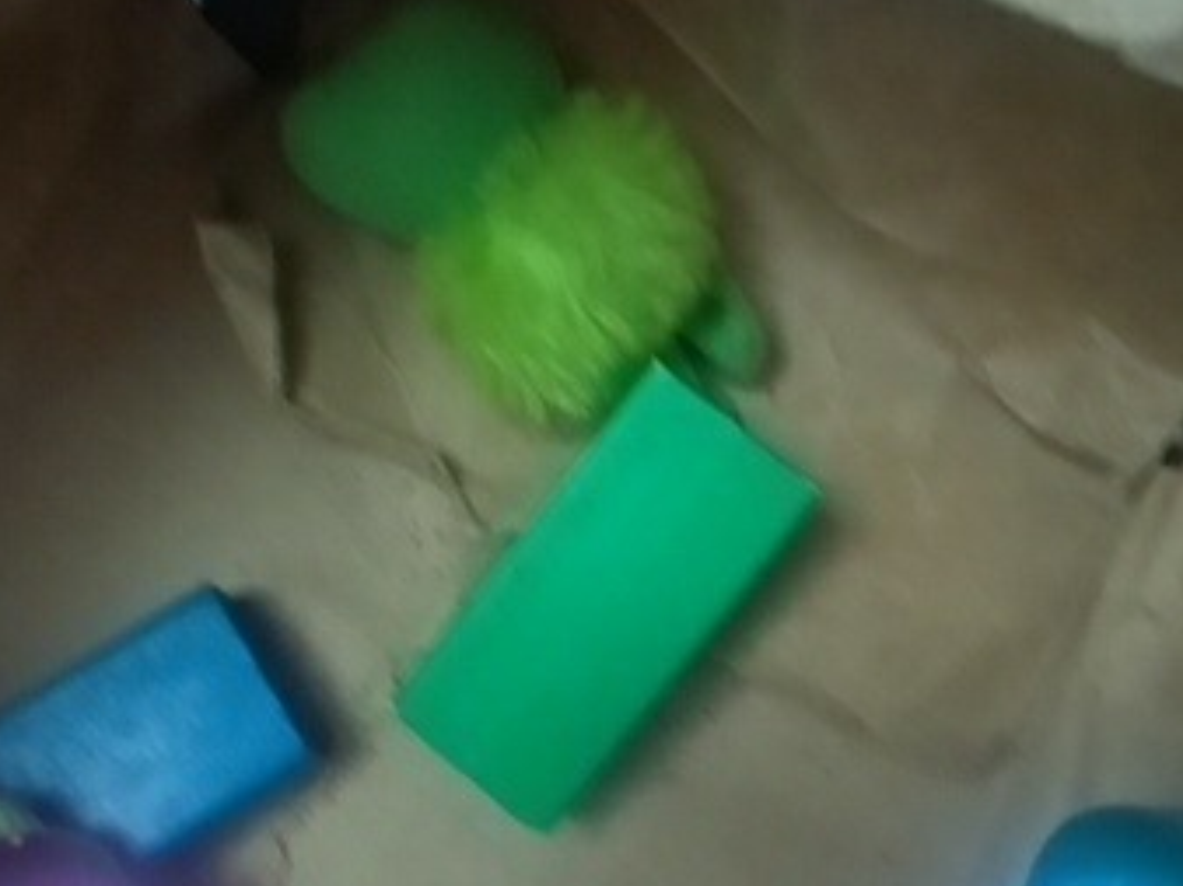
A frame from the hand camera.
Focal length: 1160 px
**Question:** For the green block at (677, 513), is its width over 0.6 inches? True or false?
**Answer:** True.

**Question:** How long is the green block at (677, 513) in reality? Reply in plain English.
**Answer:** 2.5 inches, roughly.

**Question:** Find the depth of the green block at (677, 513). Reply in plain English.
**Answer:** It's about 6.5 inches away.

